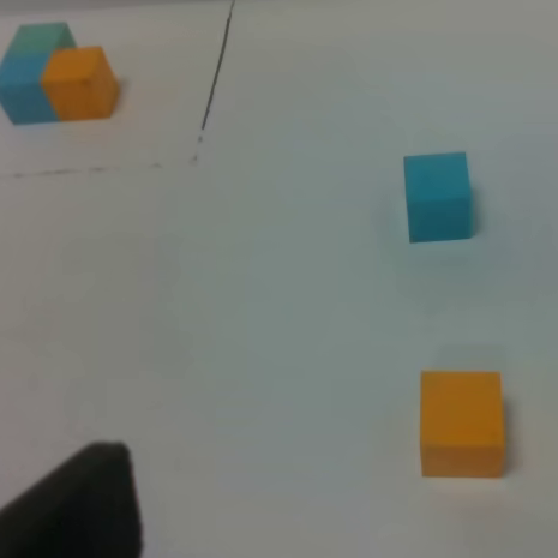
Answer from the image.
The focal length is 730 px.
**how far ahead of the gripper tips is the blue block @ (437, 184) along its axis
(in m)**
Approximately 0.338 meters.

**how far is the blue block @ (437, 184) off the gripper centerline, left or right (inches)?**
Should be 1.9 inches to the right.

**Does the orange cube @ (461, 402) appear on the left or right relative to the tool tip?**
I'd say right.

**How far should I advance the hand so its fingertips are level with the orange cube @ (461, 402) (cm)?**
That'd be 20.3 centimeters.

